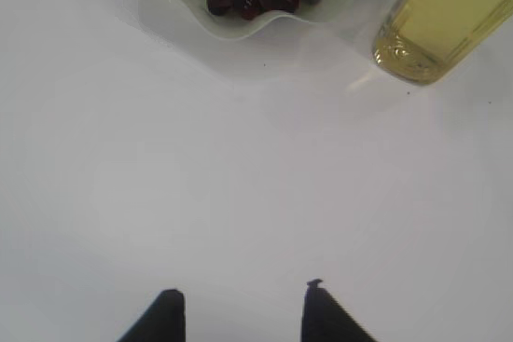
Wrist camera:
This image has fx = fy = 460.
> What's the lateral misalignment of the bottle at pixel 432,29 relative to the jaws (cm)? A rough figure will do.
Right 13 cm.
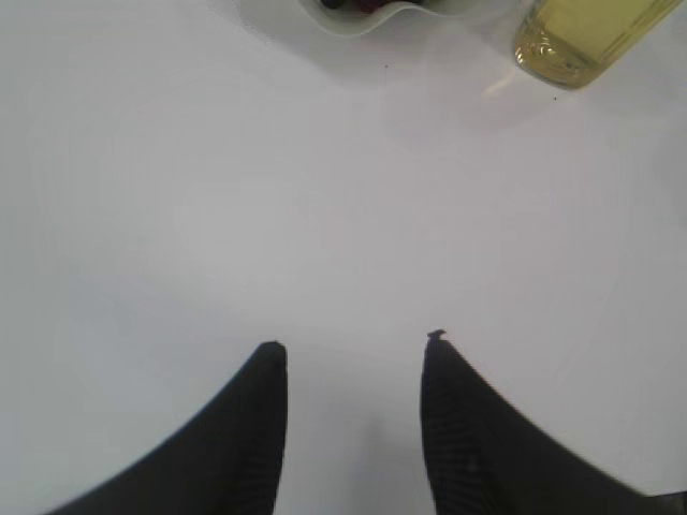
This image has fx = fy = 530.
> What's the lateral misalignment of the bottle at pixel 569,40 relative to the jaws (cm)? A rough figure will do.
Right 13 cm.
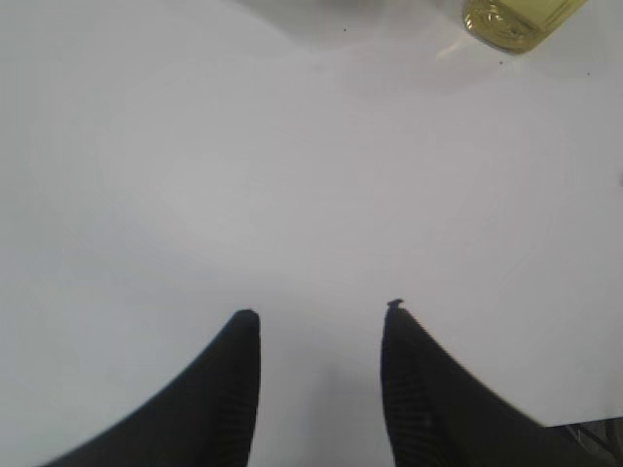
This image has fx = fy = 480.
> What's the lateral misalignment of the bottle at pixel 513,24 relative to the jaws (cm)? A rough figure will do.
Right 13 cm.
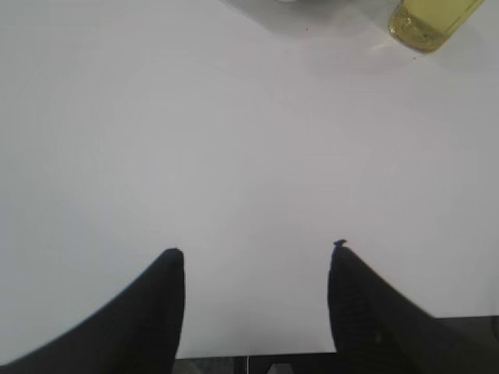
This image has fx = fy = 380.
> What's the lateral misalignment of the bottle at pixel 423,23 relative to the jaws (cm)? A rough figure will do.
Right 17 cm.
